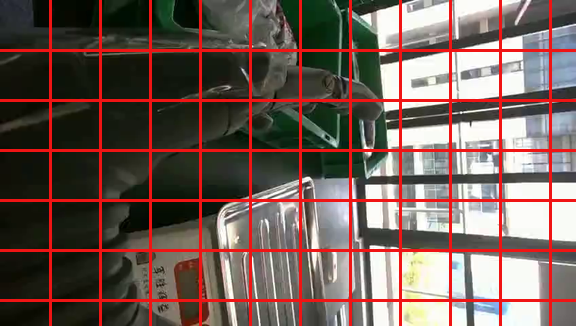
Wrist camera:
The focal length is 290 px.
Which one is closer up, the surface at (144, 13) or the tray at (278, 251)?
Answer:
Looks like the surface at (144, 13).
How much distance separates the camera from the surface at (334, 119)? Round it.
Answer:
The depth is 56 cm.
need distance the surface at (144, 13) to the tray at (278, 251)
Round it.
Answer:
roughly 35 cm
